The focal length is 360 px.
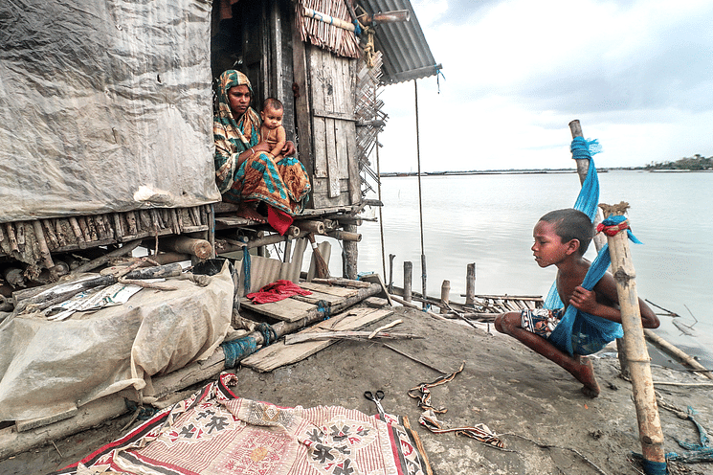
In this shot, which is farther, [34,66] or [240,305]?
[240,305]

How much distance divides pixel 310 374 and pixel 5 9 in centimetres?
383

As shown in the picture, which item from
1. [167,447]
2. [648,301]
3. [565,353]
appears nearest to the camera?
[167,447]

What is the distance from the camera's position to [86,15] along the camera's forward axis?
2900mm

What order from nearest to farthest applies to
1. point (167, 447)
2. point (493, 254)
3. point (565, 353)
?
point (167, 447) < point (565, 353) < point (493, 254)

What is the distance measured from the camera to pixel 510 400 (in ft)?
10.6

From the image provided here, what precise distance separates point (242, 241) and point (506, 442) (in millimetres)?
3977

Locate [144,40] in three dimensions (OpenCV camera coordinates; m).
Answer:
(-1.97, -1.82, 3.29)

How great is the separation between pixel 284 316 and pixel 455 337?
2.29 metres

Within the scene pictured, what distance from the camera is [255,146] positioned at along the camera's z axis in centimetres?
470

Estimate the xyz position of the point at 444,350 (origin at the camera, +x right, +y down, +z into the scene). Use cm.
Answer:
(107, 139, 438)

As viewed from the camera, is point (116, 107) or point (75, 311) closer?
point (75, 311)

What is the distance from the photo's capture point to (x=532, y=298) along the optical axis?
8.16 meters

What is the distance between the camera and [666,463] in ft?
7.88

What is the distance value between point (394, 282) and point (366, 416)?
41.8 feet

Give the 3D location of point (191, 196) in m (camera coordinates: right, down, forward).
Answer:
(-1.76, -0.43, 3.79)

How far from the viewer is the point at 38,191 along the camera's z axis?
276cm

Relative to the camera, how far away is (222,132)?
4630mm

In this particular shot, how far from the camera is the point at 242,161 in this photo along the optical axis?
14.8ft

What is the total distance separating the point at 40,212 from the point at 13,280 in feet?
1.99

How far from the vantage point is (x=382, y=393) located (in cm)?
331

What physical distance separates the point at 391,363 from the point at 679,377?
3109 mm
